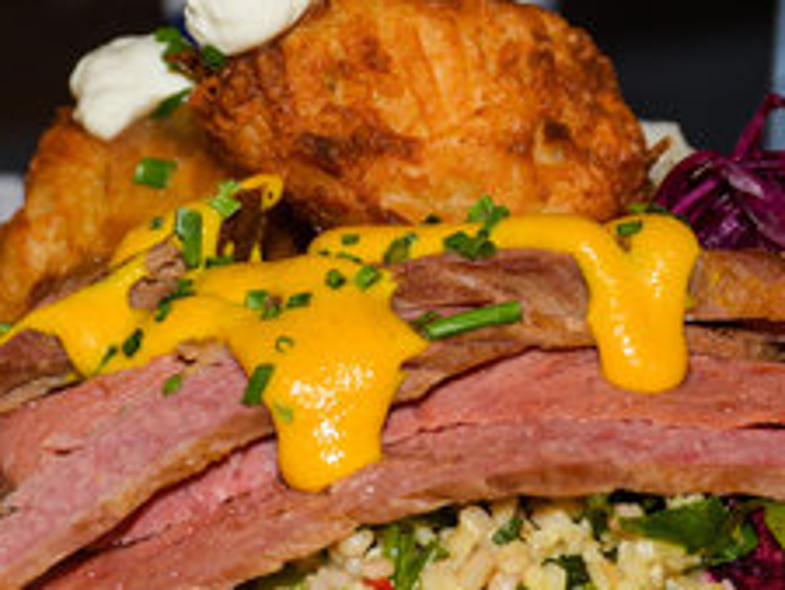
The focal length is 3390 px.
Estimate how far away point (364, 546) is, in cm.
41.8
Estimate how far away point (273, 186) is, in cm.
44.6
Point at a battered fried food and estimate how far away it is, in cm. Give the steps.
Position in the image: (430, 99)
Edge pixels: (200, 89), (633, 116)
Apparent size = √((633 - 200)² + (116 - 89)²) = 434 px
Real size ≈ 5.6 cm
Distance from the camera = focal length · real size / apparent size = 3390 · 5.6 / 434 = 43.7 cm
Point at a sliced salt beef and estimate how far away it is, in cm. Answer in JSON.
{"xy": [416, 295], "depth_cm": 41.8}
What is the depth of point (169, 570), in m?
0.411
